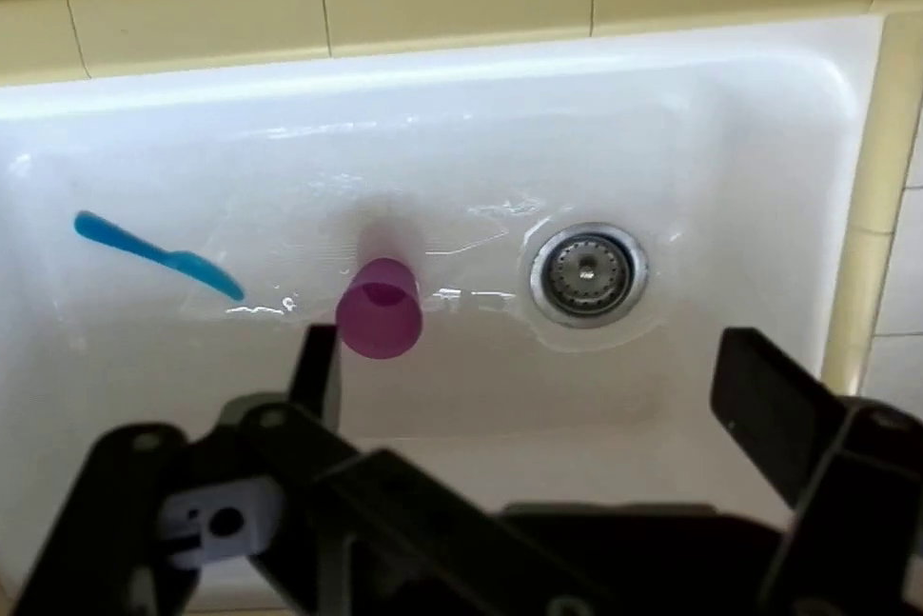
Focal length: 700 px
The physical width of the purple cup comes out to 7.9 cm.
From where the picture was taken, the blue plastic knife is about 68.3 cm away.
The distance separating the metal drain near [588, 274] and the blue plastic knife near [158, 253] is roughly 42.1 cm.
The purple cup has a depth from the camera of 65.5 cm.
